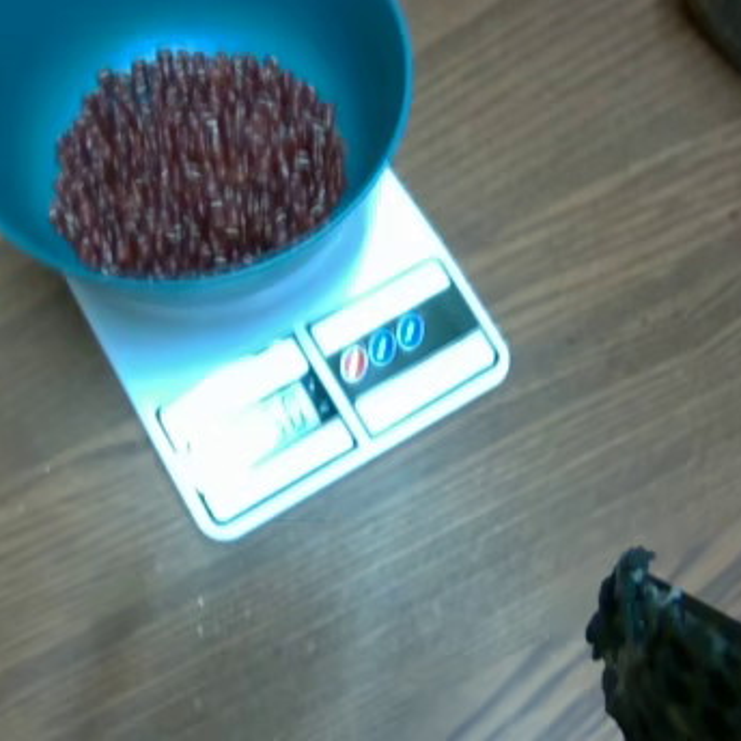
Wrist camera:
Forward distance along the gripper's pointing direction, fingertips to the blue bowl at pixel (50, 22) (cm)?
24 cm from the fingertips.
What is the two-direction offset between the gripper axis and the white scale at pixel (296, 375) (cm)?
Move the gripper 1 cm right and 7 cm down.
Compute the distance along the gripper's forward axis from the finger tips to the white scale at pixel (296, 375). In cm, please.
19 cm along the approach axis.
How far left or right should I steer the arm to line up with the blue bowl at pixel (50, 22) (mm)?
Approximately 92 mm left.
